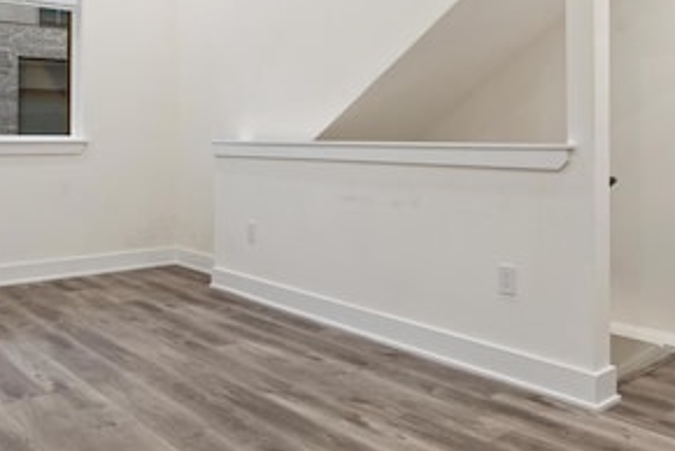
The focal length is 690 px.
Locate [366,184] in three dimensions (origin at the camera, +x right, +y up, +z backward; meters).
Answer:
(0.15, 0.23, -3.69)

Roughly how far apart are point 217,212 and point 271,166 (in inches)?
28.6

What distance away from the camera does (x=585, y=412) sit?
279cm

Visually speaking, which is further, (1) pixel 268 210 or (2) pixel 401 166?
(1) pixel 268 210

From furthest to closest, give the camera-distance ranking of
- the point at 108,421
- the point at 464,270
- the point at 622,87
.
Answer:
1. the point at 622,87
2. the point at 464,270
3. the point at 108,421

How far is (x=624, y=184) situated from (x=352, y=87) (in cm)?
164

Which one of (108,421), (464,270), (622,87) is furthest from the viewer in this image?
(622,87)

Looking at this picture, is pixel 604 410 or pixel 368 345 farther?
pixel 368 345

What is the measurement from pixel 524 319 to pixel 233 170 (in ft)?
7.52

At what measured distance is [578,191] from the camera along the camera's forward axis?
281 cm

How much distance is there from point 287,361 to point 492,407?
3.19 feet

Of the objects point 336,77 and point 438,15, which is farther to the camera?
point 336,77

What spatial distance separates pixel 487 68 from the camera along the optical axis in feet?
13.8

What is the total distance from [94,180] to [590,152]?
3.80 metres

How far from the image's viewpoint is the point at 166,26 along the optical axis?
550 cm

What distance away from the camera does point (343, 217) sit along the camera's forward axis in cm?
386

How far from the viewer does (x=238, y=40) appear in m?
4.87

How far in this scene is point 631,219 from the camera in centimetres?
402

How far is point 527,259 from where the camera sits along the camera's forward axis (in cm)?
301

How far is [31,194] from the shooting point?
4.95 meters

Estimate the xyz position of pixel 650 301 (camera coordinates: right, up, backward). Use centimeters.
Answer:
(171, -39, -400)

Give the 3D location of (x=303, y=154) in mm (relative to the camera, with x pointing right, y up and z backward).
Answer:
(-202, 426, -4033)

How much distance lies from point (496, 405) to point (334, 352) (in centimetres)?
90
